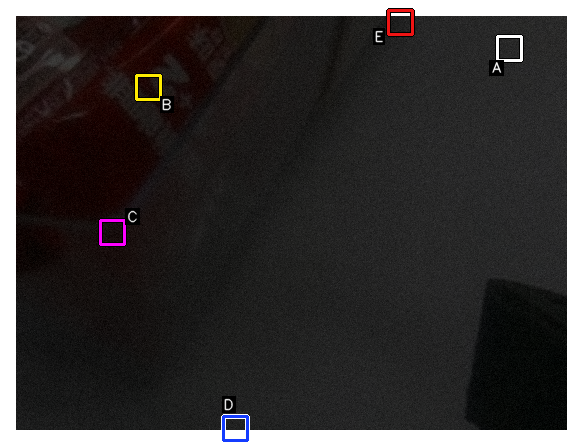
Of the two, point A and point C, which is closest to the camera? point C
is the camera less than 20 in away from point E yes
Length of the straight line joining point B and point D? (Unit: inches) 2.8 in
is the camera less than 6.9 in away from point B yes
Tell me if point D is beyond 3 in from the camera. yes
